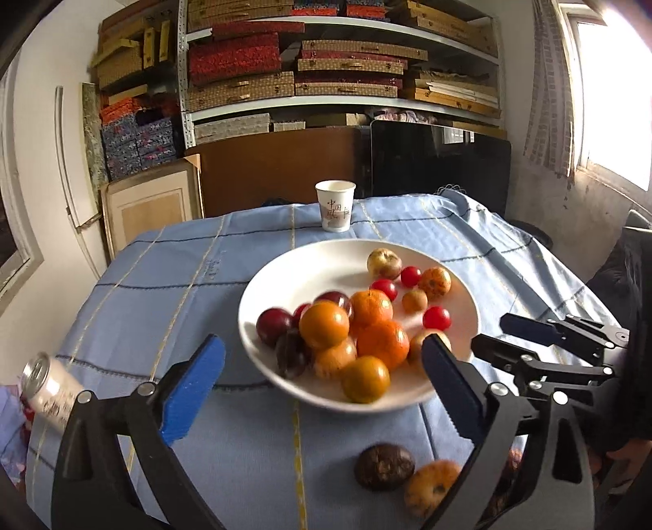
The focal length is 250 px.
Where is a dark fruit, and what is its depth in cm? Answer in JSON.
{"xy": [275, 321], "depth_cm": 21.8}
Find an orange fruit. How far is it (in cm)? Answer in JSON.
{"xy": [386, 341], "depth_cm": 19.4}
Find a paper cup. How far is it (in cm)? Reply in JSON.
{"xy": [333, 194], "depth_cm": 42.0}
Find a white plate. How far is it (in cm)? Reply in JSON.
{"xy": [306, 271], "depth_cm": 33.4}
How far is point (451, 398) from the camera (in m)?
0.075
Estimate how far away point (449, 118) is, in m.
1.180
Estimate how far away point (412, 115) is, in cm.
115.4
